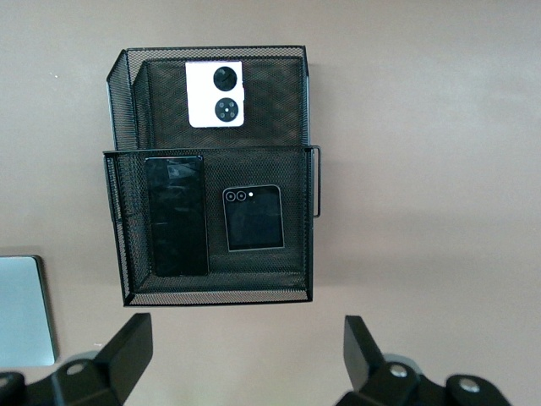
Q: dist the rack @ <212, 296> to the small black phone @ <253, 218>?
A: 12.2 centimetres.
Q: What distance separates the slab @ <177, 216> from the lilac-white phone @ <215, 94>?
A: 16.8 centimetres.
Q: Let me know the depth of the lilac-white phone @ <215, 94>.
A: 43.4 centimetres.
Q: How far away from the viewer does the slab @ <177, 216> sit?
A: 41.7 centimetres.
